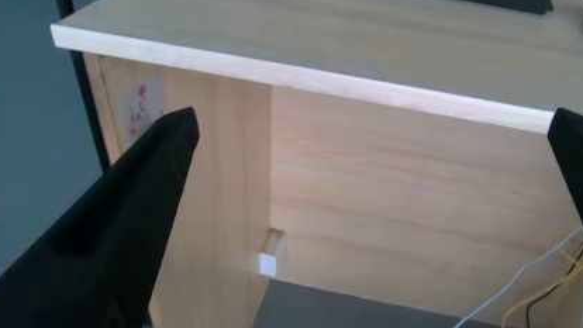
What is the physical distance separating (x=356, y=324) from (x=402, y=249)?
237mm

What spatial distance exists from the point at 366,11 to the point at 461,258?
2.702 ft

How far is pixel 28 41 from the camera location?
217.8 centimetres

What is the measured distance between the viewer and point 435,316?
3.889ft

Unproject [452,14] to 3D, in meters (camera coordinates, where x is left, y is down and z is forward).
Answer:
(-0.159, -0.147, 0.434)

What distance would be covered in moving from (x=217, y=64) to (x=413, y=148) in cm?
66.1

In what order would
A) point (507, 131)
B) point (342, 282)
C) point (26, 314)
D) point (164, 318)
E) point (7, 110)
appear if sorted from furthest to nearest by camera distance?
point (7, 110), point (342, 282), point (507, 131), point (164, 318), point (26, 314)

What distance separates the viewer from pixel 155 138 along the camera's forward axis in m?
0.115

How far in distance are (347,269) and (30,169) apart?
3.891 ft

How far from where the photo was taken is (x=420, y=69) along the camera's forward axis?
0.335 meters

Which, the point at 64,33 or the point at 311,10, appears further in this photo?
the point at 311,10

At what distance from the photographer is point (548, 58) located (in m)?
0.369

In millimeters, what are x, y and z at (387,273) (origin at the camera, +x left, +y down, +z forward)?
(-247, 283, 1170)

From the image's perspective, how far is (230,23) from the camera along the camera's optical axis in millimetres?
383

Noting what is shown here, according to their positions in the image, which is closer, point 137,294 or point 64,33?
point 137,294

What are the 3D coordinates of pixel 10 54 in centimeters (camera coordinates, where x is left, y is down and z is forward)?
(121.6, -48.2, 212.0)

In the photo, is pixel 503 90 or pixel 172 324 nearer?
pixel 503 90

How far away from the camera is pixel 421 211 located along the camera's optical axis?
3.351 ft

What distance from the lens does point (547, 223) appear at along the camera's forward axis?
0.953 metres

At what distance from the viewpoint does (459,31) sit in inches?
15.80

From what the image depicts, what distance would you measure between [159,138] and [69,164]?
1.764m

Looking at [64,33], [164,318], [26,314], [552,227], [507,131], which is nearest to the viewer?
[26,314]

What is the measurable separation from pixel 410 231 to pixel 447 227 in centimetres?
8.5
